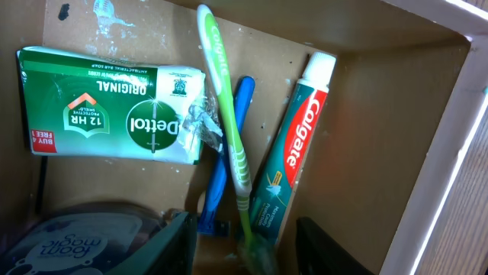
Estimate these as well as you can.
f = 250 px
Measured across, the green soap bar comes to 5.1 cm.
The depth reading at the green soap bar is 12.6 cm.
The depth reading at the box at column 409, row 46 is 11.7 cm.
